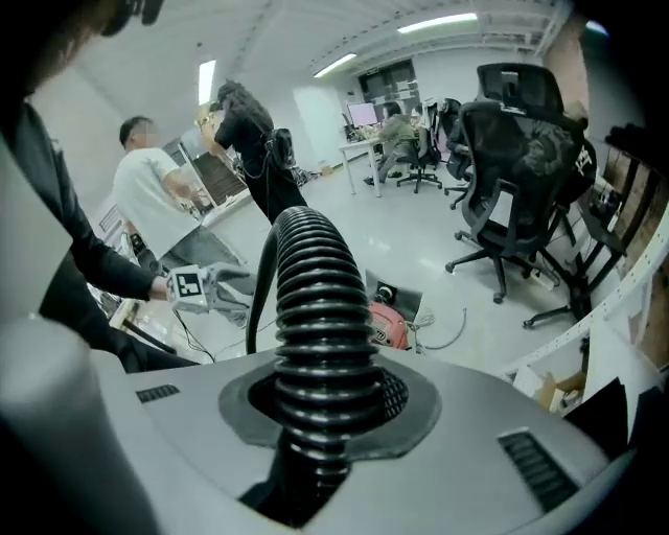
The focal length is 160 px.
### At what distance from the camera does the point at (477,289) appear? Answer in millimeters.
839mm

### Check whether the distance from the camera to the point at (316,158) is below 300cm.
no

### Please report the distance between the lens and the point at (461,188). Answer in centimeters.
150.0cm

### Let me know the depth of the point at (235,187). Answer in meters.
5.585m

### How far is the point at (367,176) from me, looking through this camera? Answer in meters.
2.977m

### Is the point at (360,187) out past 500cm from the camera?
no

